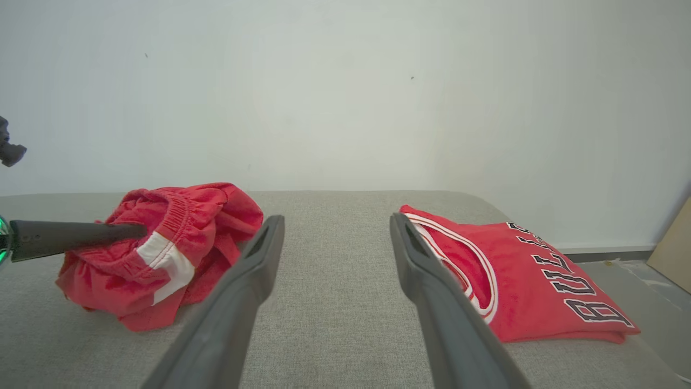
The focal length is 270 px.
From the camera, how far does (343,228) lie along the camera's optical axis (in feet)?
1.22

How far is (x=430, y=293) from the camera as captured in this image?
0.252 feet

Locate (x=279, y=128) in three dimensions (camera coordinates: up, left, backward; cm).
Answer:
(20.0, 15.4, -61.6)

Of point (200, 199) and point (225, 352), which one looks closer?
point (225, 352)

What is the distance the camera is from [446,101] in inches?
23.80

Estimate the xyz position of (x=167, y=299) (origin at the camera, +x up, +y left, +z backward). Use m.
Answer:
(-0.071, 0.148, -0.216)

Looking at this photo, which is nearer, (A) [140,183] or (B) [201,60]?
(B) [201,60]

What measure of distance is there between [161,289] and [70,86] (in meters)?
0.67

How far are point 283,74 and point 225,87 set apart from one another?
0.431 feet

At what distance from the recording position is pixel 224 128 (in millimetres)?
610

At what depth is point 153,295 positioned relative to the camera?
0.20m

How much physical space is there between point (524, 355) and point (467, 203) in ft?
1.06

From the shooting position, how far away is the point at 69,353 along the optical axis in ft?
0.68

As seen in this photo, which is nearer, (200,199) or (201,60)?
(200,199)

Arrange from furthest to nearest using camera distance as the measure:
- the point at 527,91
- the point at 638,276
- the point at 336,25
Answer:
the point at 638,276, the point at 527,91, the point at 336,25

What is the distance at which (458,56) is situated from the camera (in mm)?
564

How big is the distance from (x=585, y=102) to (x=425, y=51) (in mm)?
421

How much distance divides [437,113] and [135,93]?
679 mm

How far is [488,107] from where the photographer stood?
614 mm

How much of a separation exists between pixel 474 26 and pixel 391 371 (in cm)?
65.6

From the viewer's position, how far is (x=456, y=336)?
0.212ft

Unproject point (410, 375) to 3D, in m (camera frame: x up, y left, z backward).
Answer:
(-0.128, -0.051, -0.207)

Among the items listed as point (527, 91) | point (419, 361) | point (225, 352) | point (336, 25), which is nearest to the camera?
point (225, 352)
